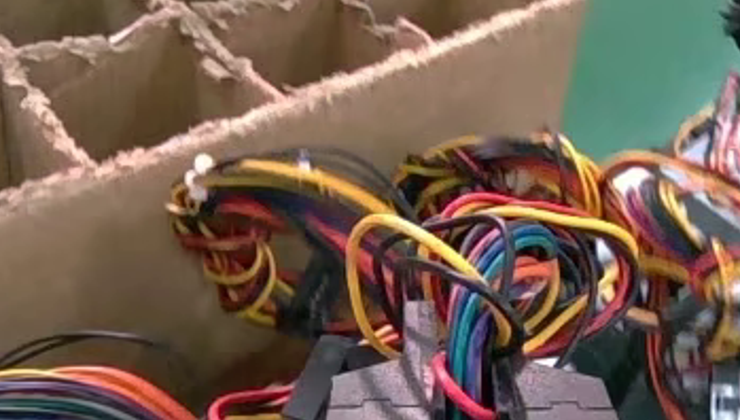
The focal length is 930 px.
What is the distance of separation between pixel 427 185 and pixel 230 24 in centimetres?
13.0

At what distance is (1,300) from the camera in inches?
13.24

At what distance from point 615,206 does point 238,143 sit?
15.2 cm

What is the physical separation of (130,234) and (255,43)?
156 millimetres

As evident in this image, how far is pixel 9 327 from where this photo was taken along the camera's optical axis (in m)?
0.34

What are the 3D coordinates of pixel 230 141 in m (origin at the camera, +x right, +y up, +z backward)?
(-0.055, 0.026, -0.372)

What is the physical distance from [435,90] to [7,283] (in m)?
0.21

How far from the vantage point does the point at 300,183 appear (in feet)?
1.04

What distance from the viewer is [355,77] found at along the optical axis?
0.41 meters

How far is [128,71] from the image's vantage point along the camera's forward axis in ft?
1.45

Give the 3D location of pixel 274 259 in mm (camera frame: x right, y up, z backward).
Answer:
(-38, -21, -377)

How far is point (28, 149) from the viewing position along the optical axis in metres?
0.40

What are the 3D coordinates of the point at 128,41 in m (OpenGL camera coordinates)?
(-0.110, 0.076, -0.439)

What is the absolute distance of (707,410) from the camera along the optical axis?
0.36 metres

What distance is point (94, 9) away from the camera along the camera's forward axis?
0.50 m

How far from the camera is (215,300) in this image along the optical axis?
410 millimetres
